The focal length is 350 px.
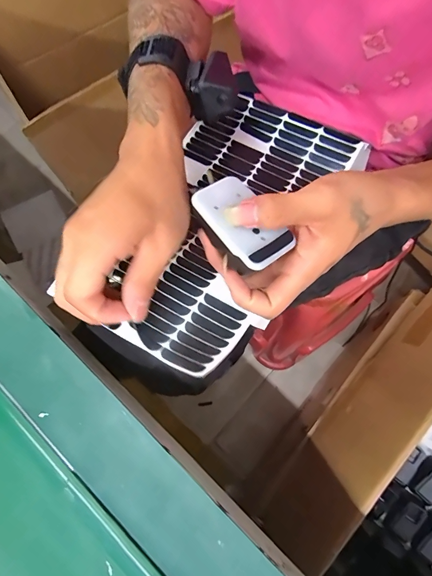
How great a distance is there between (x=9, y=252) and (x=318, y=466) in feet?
3.257

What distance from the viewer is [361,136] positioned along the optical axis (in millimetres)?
359

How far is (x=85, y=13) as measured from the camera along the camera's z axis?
30.20 inches

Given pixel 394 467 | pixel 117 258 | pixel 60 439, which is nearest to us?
pixel 117 258

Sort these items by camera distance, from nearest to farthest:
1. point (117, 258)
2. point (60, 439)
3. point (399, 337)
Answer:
point (117, 258), point (60, 439), point (399, 337)

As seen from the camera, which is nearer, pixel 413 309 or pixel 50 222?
pixel 413 309

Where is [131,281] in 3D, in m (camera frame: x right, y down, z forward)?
(-0.059, -0.004, 0.245)

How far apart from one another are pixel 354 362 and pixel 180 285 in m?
0.609

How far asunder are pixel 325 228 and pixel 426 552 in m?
0.574

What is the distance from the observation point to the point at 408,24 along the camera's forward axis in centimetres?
23.5

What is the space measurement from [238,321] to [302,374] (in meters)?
0.774

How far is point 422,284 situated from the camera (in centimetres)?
77.4

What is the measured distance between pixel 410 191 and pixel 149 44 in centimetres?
23.3

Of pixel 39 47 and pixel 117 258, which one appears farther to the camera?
pixel 39 47

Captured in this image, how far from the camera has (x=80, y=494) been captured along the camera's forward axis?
0.244 metres

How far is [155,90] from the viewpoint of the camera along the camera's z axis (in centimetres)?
26.2

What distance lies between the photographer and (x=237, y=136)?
0.365 meters

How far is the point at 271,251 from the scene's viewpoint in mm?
226

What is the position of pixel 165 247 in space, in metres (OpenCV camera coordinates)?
(-0.035, -0.028, 0.243)

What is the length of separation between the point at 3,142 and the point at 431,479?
57.93 inches

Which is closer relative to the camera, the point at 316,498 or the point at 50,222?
the point at 316,498

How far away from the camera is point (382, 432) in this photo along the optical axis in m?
0.559

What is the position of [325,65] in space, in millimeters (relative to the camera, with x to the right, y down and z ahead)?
(91, -186, 293)
